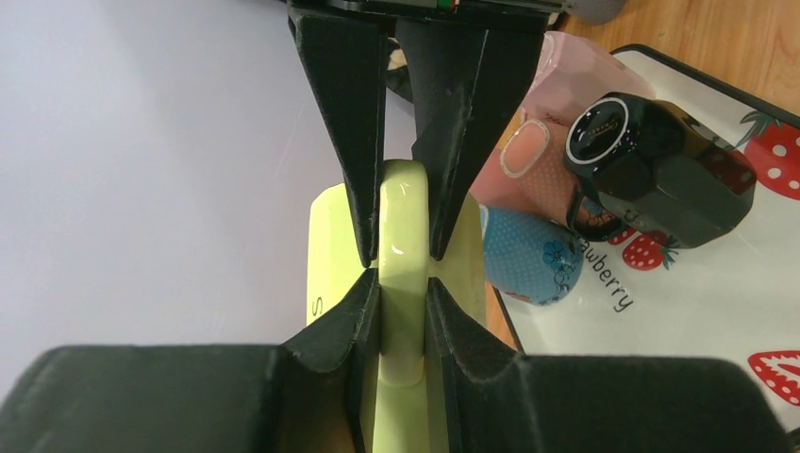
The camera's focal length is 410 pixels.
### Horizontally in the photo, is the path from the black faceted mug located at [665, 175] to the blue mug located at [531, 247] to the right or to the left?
left

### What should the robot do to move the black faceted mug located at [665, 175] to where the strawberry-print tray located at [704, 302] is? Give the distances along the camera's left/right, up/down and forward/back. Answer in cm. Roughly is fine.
5 cm to the right, 8 cm down, 3 cm forward

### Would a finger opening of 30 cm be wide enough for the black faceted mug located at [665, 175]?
yes

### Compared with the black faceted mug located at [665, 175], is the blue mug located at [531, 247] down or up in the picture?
down

